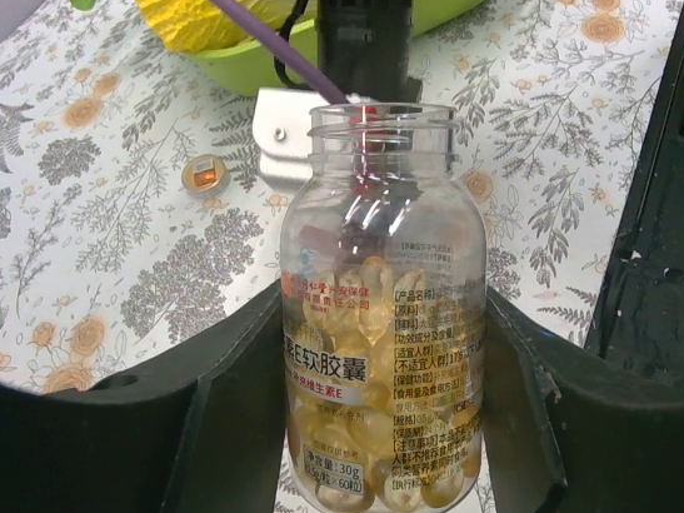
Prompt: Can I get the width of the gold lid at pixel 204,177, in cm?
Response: 3.9 cm

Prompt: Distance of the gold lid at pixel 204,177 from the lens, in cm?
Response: 42.5 cm

